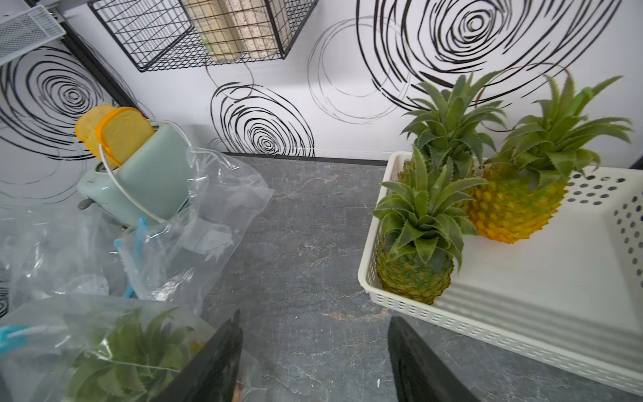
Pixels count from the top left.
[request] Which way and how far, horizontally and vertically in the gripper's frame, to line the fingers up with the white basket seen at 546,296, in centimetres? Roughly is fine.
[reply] Right: 32 centimetres / down: 16 centimetres
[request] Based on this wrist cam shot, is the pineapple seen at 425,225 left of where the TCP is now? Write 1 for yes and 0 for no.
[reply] 0
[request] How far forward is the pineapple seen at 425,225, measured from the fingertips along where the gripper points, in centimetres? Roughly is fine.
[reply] 12 centimetres
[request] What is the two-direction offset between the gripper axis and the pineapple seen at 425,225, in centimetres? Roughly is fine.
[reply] Right: 10 centimetres / down: 3 centimetres
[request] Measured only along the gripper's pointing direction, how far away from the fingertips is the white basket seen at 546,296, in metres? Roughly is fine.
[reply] 0.16 metres
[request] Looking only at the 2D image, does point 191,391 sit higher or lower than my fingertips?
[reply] Lower
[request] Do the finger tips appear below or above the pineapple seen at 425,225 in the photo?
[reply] Below
